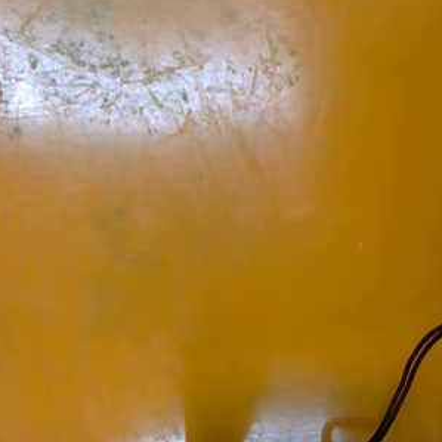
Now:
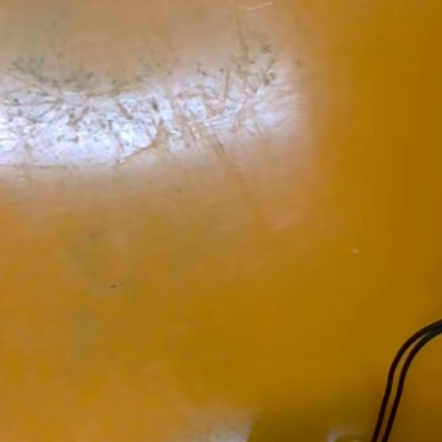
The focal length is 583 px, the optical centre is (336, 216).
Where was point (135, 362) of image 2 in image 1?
[146, 334]
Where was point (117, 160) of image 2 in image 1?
[145, 144]
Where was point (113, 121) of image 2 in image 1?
[143, 108]
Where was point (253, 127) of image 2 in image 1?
[275, 124]
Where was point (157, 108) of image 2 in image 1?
[186, 99]
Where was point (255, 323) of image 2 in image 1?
[261, 305]
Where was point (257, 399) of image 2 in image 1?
[258, 376]
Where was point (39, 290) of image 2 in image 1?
[61, 260]
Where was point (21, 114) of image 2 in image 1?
[57, 94]
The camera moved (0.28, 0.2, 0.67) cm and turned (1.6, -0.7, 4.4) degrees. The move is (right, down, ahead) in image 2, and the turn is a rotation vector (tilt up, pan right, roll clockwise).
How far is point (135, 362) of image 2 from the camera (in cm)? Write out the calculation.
In image 1: (146, 334)
Lens distortion: small
Corrected for the turn = (146, 334) rotated by (-1.6, 0.7, -4.4) degrees = (163, 365)
Disparity in x = 163 - 135 = 28 px
Pixels from centre = 163 - 336 = -173 px
Depth = (focal length * move right - pixels from centre * move ahead) / disparity = (583 * 0.28 - (-173) * 0.67) / 28 = (163.24 - (-115.91)) / 28 = 279.15 / 28 = 10.0 cm
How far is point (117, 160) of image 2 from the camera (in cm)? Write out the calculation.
In image 1: (145, 144)
Lens distortion: small
Corrected for the turn = (145, 144) rotated by (-1.6, 0.7, -4.4) degrees = (149, 175)
Disparity in x = 149 - 117 = 32 px
Pixels from centre = 149 - 336 = -187 px
Depth = (focal length * move right - pixels from centre * move ahead) / disparity = (583 * 0.28 - (-187) * 0.67) / 32 = (163.24 - (-125.29)) / 32 = 288.53 / 32 = 9.0 cm
